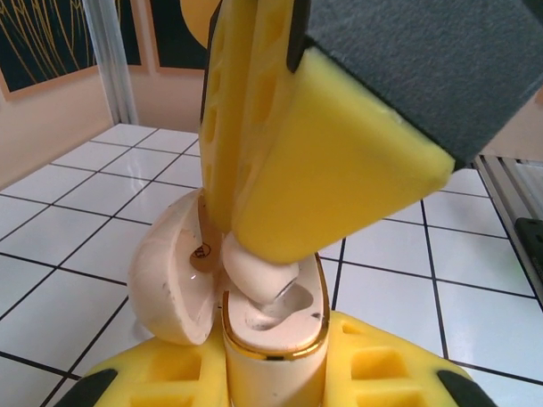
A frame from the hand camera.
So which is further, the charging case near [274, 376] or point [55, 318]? That's point [55, 318].
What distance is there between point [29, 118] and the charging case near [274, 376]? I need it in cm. Roughly 68.7 cm.
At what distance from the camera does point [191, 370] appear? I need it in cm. I'd say 6.6 cm.
